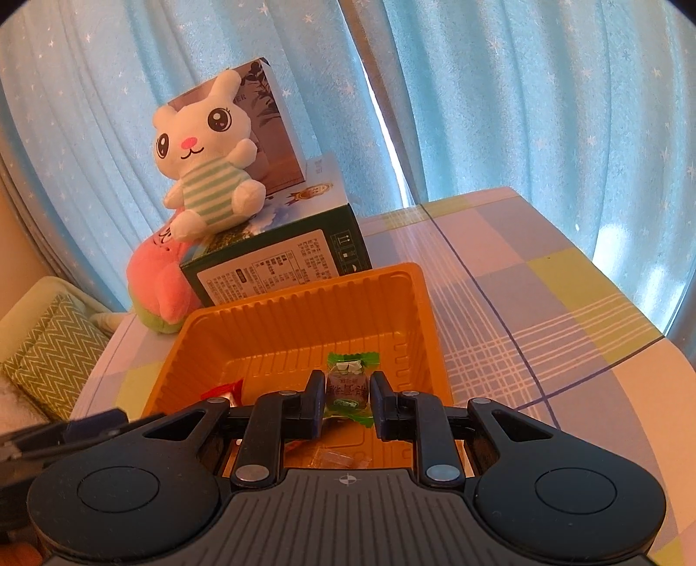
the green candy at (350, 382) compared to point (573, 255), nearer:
the green candy at (350, 382)
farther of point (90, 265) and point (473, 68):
point (90, 265)
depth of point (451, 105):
19.4in
